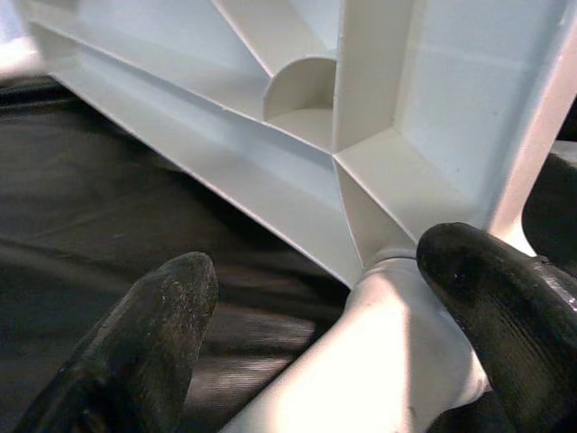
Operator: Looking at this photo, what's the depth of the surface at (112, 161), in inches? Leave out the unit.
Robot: 10.4
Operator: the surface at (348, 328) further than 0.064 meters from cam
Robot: Yes
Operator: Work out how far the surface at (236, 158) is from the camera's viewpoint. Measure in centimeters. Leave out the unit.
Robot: 23.5
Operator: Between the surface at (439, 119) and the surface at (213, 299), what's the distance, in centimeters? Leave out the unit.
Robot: 8.4
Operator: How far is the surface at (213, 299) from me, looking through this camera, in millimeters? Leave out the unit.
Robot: 98
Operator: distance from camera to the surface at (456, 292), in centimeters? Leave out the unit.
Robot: 8.6
